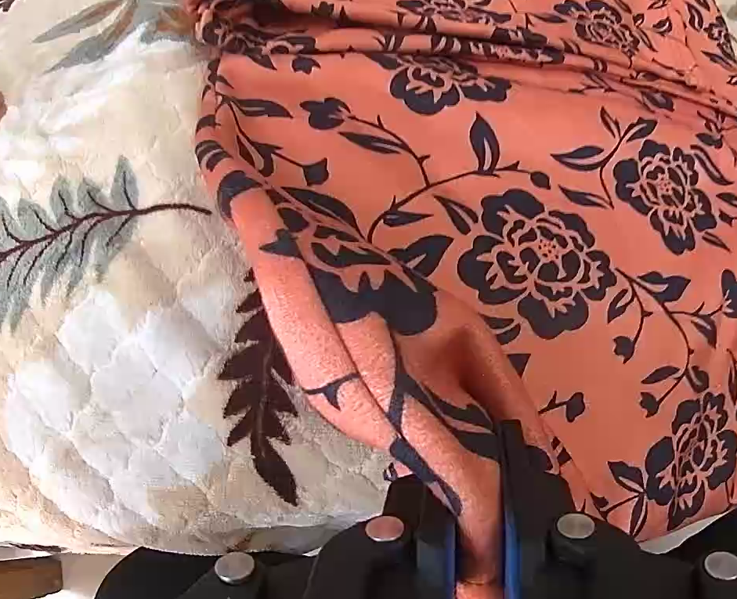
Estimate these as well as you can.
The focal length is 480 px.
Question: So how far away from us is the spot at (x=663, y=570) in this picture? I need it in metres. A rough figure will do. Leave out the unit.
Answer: 0.06

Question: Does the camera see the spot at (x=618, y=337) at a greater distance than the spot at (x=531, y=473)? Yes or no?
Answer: Yes.

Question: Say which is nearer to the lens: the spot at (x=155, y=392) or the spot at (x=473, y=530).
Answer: spot at (x=473, y=530)

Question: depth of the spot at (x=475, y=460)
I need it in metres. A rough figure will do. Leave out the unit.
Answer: 0.09

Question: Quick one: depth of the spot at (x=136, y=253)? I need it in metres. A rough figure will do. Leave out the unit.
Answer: 0.19

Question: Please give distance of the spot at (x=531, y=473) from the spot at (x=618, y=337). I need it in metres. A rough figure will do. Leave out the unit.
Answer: 0.14

